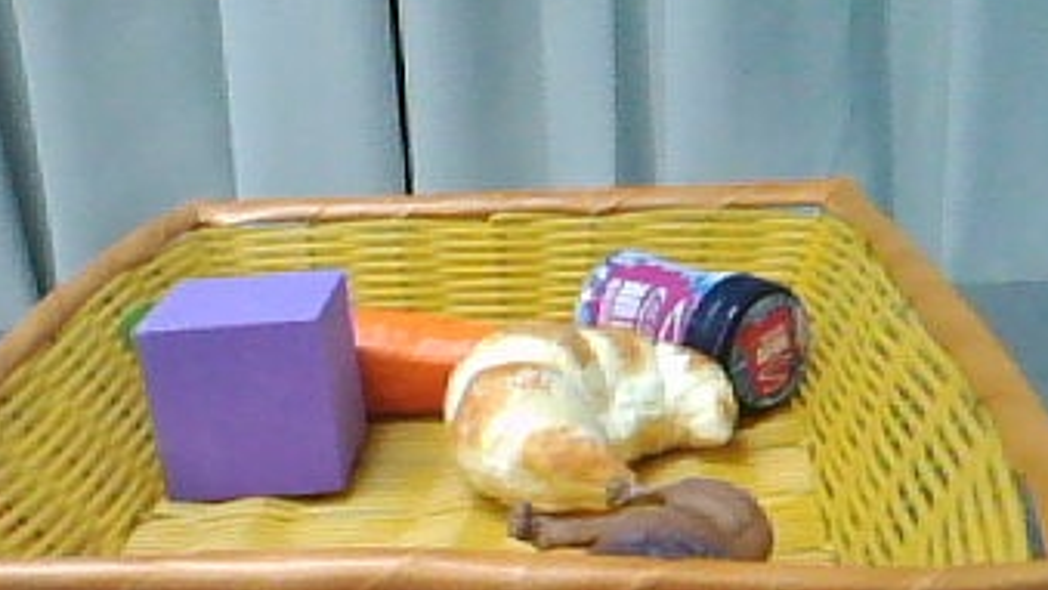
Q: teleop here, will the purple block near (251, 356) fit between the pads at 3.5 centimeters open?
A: no
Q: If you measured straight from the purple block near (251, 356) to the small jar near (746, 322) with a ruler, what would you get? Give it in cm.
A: around 17 centimeters
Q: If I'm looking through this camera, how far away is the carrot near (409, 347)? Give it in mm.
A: around 546 millimeters
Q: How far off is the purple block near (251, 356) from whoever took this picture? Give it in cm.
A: around 48 centimeters
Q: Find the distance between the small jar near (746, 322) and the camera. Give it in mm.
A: around 516 millimeters
